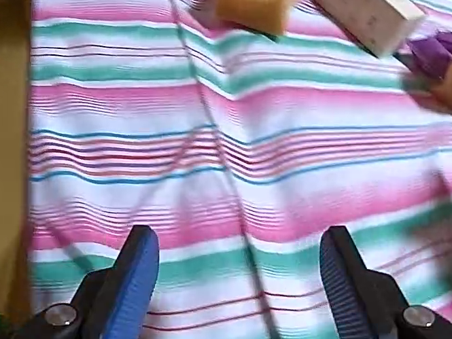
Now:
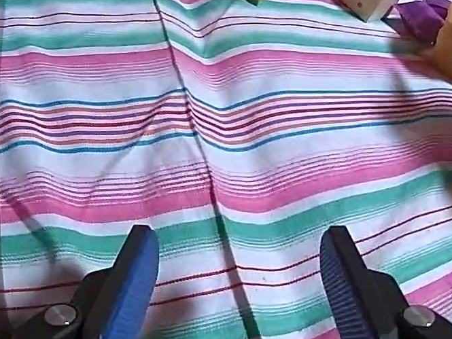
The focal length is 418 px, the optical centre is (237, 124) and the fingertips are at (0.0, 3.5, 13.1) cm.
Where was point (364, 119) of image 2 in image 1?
[379, 154]
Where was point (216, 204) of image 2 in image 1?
[246, 236]
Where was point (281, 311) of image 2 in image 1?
[305, 334]
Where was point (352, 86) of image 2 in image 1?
[367, 121]
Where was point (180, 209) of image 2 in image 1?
[213, 239]
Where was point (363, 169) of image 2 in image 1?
[378, 202]
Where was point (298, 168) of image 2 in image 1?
[318, 201]
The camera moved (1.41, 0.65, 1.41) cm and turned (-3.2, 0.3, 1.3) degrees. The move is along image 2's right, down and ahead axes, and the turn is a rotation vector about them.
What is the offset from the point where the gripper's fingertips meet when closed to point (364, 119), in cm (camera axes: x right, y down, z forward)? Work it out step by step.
In image 1: (379, 154)
Lens distortion: too large to triangulate
Depth by eye ≈ 26.8 cm
Right of the camera ≈ 8.4 cm
Down from the camera ≈ -0.4 cm
From the fingertips = (right, down, depth) − fingertips = (8.4, -0.4, 26.8) − (0.0, 3.5, 13.1) = (8.4, -3.9, 13.7) cm
Is that point where the fingertips would close? no
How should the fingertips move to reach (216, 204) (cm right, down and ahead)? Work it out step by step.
In image 1: (246, 236)
Lens distortion: small
Without the rotation = (246, 236) rotated by (3.2, -0.3, -1.3) degrees = (246, 211)
Shift in x = 246 − 216 = 30 px
Pixels from centre = 246 − 237 = 9 px
Depth = (focal length × move right − pixels from centre × move ahead) ÷ shift = (418 × 1.41 − 9 × 1.41) ÷ 30 = (589.38 − 12.69) ÷ 30 = 576.69 ÷ 30 = 19.2 cm
Right of the camera = (x − centre x) × depth ÷ focal length = (216 − 237) × 19.2 ÷ 418 = -1.0 cm
Down from the camera = (y − centre y) × depth ÷ focal length = (204 − 124) × 19.2 ÷ 418 = 3.7 cm
From the fingertips = (right, down, depth) − fingertips = (-1.0, 3.7, 19.2) − (0.0, 3.5, 13.1) = (-1.0, 0.2, 6.1) cm
Is that point where the fingertips would close? no
